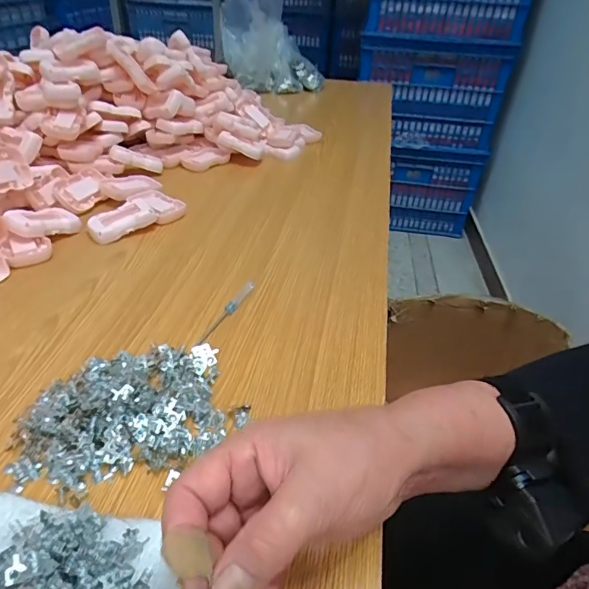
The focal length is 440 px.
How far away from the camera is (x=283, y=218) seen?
0.82 meters

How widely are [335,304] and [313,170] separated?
0.46 m

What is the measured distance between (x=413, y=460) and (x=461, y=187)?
6.072ft

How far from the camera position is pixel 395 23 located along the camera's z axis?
1347 mm

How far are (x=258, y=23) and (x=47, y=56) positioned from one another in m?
0.68

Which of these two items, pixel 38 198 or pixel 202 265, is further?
pixel 38 198

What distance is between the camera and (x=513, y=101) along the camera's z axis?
5.081 ft

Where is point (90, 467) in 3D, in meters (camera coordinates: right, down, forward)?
(-0.147, 0.125, 0.318)

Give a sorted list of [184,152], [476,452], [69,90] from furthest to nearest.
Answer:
[184,152]
[69,90]
[476,452]

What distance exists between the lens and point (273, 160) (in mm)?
863

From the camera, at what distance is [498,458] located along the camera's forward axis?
260mm

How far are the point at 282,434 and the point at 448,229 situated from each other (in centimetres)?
203.3

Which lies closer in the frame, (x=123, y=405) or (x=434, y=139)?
(x=123, y=405)

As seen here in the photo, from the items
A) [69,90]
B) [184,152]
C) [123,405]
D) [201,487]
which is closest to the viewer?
[201,487]

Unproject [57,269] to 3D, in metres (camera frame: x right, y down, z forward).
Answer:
(-0.289, -0.030, 0.537)

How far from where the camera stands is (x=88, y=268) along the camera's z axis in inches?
21.27

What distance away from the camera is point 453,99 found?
4.985ft

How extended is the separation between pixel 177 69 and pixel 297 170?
279mm

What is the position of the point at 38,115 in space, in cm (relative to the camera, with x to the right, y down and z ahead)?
(-40.5, -28.3, 69.6)

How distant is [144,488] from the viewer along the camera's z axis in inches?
12.38

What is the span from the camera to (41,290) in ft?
1.66

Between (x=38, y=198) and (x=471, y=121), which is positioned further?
(x=471, y=121)

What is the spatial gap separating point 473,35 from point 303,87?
50.8 cm
